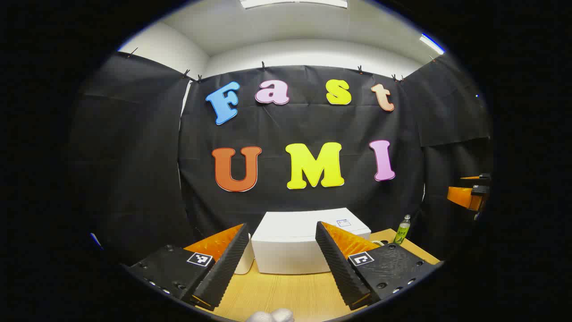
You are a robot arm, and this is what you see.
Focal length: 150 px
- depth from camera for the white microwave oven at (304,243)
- 35.6 centimeters.
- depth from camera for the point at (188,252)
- 6.3 centimeters.
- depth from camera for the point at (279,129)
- 80.5 centimeters.
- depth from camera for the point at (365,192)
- 76.4 centimeters.
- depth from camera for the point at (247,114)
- 80.4 centimeters.
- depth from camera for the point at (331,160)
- 79.8 centimeters.
